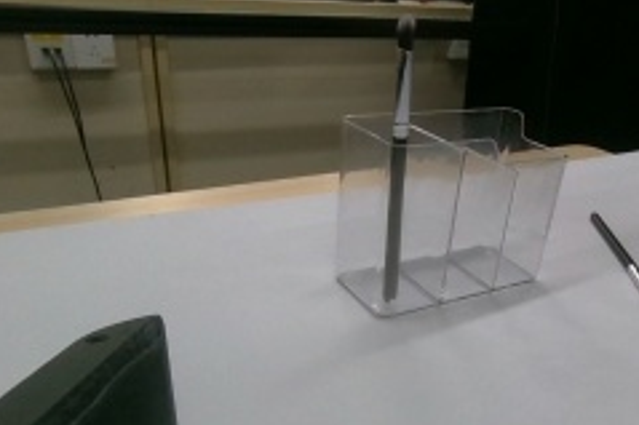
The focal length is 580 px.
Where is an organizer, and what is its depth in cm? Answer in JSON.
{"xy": [482, 177], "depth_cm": 31.7}
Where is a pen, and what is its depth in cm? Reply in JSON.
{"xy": [632, 268], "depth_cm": 41.0}
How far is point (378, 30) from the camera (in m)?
1.24
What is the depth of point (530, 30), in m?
1.43
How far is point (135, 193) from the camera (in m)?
1.48
